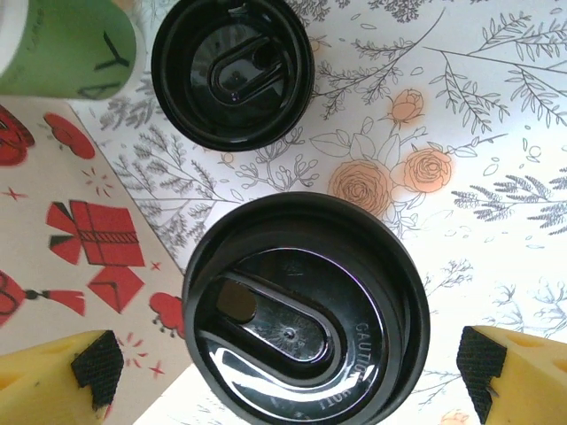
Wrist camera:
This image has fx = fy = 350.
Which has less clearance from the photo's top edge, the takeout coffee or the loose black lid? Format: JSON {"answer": "the loose black lid"}
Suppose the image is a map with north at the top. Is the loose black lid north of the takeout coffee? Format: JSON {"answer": "yes"}
